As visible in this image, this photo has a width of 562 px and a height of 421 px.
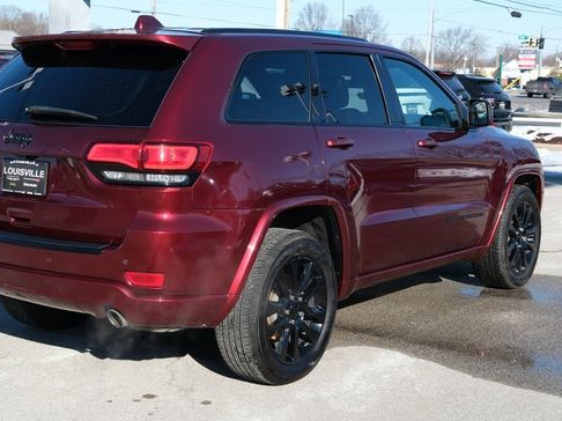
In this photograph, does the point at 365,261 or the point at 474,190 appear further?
the point at 474,190

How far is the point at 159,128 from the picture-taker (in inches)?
156

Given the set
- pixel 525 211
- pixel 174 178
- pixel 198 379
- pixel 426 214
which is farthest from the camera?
pixel 525 211

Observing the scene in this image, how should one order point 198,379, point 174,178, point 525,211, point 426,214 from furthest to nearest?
point 525,211, point 426,214, point 198,379, point 174,178

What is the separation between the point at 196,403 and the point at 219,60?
1.74 m

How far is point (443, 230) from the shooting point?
5811mm

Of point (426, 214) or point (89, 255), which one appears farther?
point (426, 214)

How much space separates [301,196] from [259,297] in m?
0.59

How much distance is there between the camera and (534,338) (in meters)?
5.48

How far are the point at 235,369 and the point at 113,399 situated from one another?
2.11ft

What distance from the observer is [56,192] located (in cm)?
417

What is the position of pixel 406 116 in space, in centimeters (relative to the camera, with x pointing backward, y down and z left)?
(-557, -61, -81)

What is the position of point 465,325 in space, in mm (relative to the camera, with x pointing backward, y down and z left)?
(-5756, 765, -1226)

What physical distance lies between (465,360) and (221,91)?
2.14 m

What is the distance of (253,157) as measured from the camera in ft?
13.9

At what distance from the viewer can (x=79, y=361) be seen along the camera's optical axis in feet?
16.1

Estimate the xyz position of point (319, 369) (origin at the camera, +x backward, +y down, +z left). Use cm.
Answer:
(-486, 90, -22)

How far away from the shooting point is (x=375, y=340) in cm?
539

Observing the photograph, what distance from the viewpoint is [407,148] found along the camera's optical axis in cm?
541

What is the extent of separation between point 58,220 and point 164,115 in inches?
29.6

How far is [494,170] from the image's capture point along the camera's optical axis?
6.36 m

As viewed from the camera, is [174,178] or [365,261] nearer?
[174,178]

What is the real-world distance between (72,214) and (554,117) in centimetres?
3836
